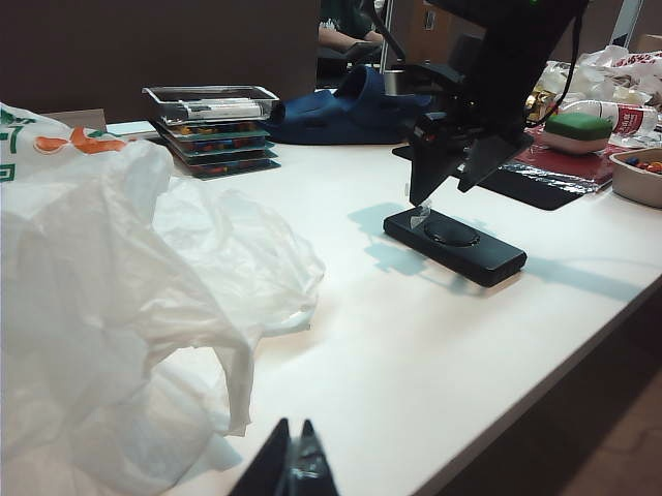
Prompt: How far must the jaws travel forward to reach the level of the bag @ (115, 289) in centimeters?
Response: 10.2 cm.

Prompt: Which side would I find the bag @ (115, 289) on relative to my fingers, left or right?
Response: Left.

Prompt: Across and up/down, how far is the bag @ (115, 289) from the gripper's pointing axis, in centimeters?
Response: 8.8 cm to the left; 3.4 cm down.

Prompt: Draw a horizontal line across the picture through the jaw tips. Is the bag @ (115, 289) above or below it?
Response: Above.

